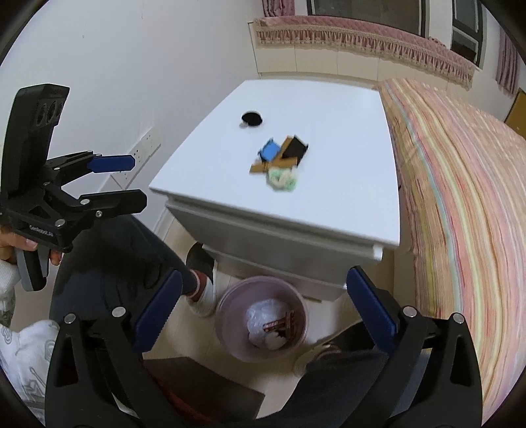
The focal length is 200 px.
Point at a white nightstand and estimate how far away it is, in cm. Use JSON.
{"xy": [322, 211], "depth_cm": 21.0}
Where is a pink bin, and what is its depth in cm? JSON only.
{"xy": [263, 321], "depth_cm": 56.6}
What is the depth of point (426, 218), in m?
0.314
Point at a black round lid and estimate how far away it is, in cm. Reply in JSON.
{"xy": [251, 118], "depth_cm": 30.4}
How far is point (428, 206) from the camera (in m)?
0.319
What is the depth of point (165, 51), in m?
0.554
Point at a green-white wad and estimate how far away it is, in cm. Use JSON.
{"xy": [283, 178], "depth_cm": 22.2}
